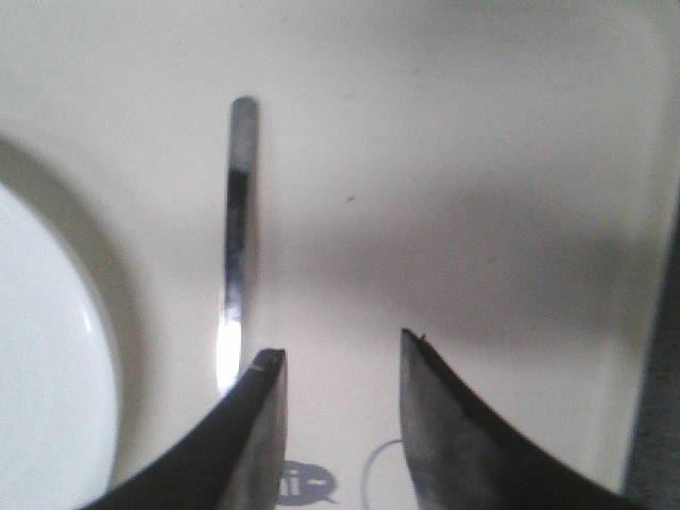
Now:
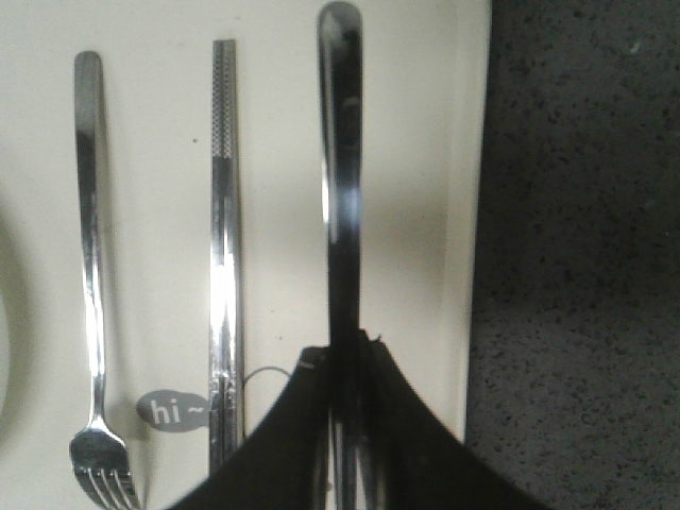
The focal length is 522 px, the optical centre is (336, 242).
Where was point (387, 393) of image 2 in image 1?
on the gripper
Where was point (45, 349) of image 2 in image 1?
[157, 408]
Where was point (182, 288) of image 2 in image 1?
[318, 351]
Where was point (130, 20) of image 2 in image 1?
[296, 70]
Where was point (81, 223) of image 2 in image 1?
[217, 277]
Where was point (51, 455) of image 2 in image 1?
out of view
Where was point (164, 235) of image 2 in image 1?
[305, 294]
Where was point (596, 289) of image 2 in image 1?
out of view
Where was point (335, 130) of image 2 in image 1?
moved
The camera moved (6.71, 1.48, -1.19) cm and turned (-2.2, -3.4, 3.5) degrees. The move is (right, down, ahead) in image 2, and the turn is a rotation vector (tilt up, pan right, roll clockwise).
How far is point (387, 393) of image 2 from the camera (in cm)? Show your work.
In image 1: it moves with the camera, so can't triangulate
Depth by eye ≈ 8.9 cm
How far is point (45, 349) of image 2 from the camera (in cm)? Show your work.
In image 1: (157, 408)
Lens distortion: small
Corrected for the turn = (157, 408) rotated by (2.2, 3.4, -3.5) degrees = (202, 393)
Shift in x = 202 − 45 = 157 px
Pixels from centre = 202 − 336 = -134 px
Depth = (focal length × move right − pixels from centre × move ahead) / shift = (522 × 6.71 − (-134) × (-1.19)) / 157 = (3502.62 − 159.46) / 157 = 3343.16 / 157 = 21.3 cm
